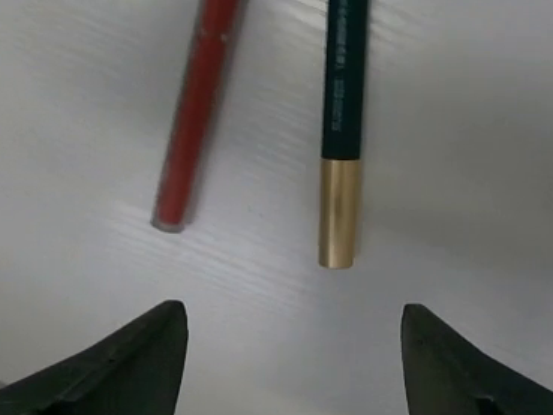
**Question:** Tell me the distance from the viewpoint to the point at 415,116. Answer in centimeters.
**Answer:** approximately 20.0 centimeters

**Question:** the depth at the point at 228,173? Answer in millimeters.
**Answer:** approximately 220 millimeters

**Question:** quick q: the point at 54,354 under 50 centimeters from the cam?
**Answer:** yes

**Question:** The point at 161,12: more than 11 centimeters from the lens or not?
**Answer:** yes

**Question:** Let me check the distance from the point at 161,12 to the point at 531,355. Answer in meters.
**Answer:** approximately 0.183 meters

